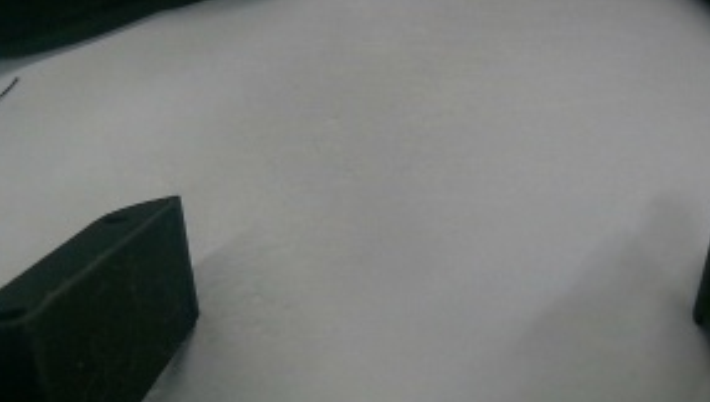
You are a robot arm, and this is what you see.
The depth of the spot at (582, 261) minus the depth of the spot at (93, 311) comes out to 32 mm.
The depth of the spot at (373, 63) minus the depth of the spot at (423, 266) comes out to 23 mm.
The depth of the spot at (274, 102) minus the depth of the spot at (527, 383) comes out to 31 mm.
From the viewpoint of this photo, the spot at (500, 236) is 104 mm away.
Between the spot at (373, 63) and the spot at (500, 236), the distance is 50 mm.
Going straight from the spot at (423, 266) to the spot at (527, 383) covers 28 mm.
Between the spot at (274, 102) and the spot at (582, 261), the distance is 73 mm.
